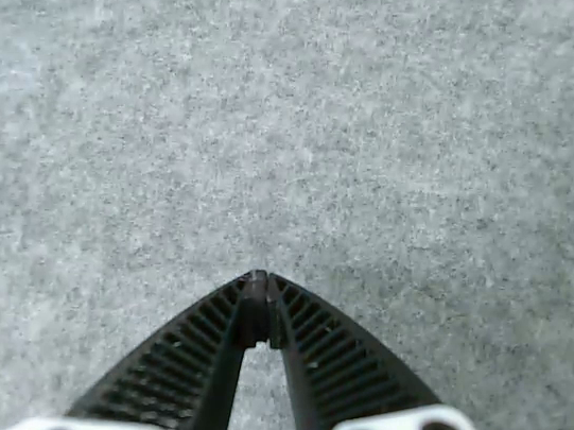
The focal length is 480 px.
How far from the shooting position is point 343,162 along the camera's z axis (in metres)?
0.159

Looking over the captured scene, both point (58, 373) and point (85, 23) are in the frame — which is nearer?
point (58, 373)

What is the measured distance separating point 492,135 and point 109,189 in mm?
128

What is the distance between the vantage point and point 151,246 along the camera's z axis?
15.8 centimetres

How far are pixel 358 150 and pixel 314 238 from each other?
3.3 cm

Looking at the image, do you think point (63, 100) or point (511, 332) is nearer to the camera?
point (511, 332)

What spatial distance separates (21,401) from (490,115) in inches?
6.81

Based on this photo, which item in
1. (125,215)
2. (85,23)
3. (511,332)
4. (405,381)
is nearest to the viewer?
(405,381)

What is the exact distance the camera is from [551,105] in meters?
0.156

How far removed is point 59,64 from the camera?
0.181 m

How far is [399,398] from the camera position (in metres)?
0.084

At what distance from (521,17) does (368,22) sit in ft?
0.170

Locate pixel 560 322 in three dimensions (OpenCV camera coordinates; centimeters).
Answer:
(7.8, 3.0, 13.9)

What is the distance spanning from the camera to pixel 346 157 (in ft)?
0.521

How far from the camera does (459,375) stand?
139 mm

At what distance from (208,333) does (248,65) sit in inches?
4.10

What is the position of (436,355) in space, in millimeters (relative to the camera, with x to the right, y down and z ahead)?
(43, 40, 141)

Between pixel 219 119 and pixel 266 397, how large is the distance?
0.301 ft

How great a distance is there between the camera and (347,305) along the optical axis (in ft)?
0.482

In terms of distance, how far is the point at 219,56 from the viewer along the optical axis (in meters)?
0.174

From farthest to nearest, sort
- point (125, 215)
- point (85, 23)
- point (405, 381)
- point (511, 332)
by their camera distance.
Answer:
point (85, 23) > point (125, 215) > point (511, 332) > point (405, 381)

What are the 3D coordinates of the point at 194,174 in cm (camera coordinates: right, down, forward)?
(-3.1, -1.4, 16.3)

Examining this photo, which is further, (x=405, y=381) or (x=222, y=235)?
(x=222, y=235)
